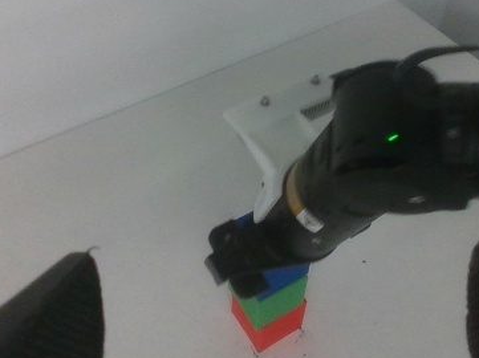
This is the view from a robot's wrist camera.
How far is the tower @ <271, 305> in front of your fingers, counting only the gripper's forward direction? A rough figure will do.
~31 cm
